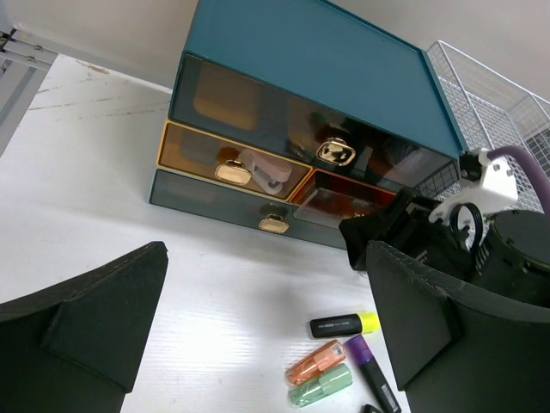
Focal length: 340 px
- lateral offset of the green pen at x=331, y=382 from the gripper fingers?
- right by 7.1 centimeters
- Report the distance the green pen at x=331, y=382 lies ahead of the fingertips along the gripper's heading.
- 1.2 centimeters
